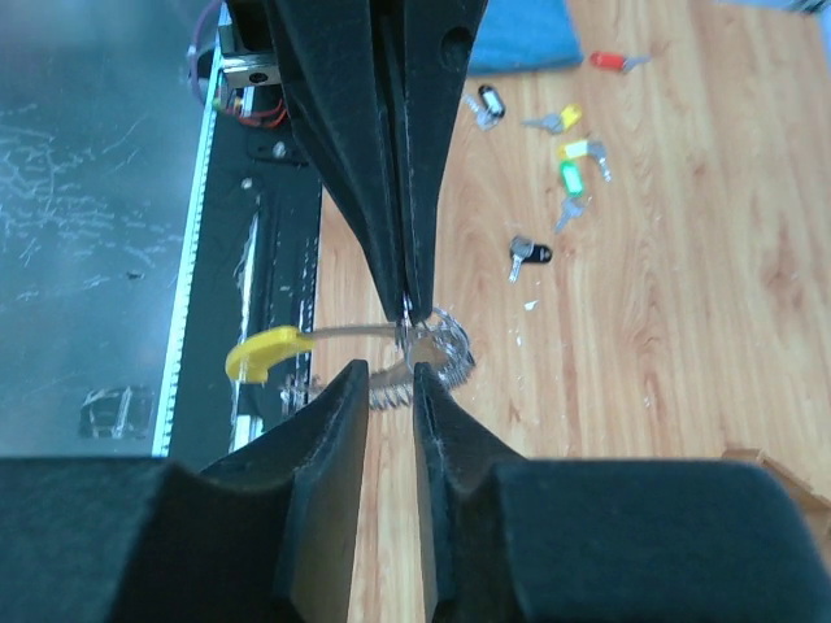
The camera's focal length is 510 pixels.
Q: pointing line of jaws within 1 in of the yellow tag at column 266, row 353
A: No.
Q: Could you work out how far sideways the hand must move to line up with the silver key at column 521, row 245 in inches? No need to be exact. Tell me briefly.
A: Approximately 5 in right.
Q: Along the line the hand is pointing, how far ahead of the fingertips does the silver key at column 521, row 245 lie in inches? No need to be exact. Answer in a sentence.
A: That'd be 13 in.
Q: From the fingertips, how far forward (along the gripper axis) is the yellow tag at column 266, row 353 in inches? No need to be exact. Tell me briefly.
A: 1 in from the fingertips.
